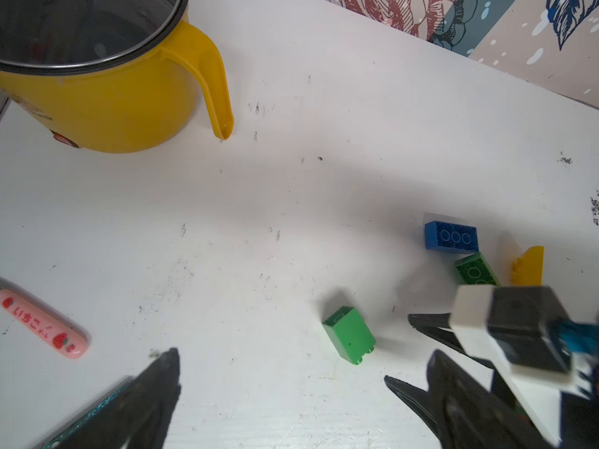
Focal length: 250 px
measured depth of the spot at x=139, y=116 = 21 centimeters
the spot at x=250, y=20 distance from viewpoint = 34 centimeters
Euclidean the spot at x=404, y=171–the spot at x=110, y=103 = 33 centimeters
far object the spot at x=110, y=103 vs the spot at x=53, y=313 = the spot at x=53, y=313
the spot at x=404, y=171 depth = 35 centimeters
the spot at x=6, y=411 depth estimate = 20 centimeters
